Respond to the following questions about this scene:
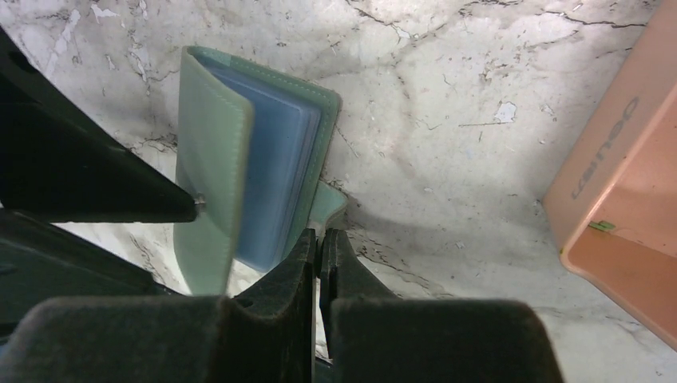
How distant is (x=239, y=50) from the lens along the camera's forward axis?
0.161m

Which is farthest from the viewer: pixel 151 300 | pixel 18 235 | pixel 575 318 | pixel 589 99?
pixel 575 318

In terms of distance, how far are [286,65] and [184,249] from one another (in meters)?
0.100

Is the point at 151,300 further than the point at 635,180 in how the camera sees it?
No

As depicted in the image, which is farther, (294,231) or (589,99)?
(294,231)

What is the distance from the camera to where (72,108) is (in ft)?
0.425

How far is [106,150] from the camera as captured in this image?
12.8 centimetres

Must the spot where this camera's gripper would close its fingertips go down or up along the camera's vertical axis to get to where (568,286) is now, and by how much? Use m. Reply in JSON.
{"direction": "down", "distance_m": 0.020}

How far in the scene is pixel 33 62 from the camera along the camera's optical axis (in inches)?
8.71

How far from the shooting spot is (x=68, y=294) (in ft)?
0.321

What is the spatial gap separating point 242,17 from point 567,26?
5.06 inches

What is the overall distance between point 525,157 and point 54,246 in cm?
15.5

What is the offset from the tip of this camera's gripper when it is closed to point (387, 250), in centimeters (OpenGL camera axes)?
(2.9, -0.9, -1.9)

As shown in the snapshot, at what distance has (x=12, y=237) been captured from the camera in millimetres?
88

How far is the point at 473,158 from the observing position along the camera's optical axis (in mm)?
138

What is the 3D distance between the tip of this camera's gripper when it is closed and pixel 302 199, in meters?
0.026

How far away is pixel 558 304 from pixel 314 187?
118 millimetres

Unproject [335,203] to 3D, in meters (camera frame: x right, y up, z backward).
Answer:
(-0.003, -0.004, -0.167)

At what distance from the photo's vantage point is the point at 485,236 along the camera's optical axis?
0.481 feet

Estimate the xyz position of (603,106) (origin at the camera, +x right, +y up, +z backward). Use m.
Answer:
(0.085, 0.028, -0.110)

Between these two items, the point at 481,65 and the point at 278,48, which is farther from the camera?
the point at 278,48

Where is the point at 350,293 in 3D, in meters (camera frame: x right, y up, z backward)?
(0.002, -0.023, -0.080)

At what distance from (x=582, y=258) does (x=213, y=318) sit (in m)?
0.108

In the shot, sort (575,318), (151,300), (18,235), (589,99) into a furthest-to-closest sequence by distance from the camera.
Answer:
(575,318), (589,99), (18,235), (151,300)

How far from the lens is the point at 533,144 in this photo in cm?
12.8

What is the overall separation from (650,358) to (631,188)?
0.244 ft

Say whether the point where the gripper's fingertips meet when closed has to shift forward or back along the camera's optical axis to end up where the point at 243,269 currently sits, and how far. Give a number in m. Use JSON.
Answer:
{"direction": "forward", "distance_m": 0.063}
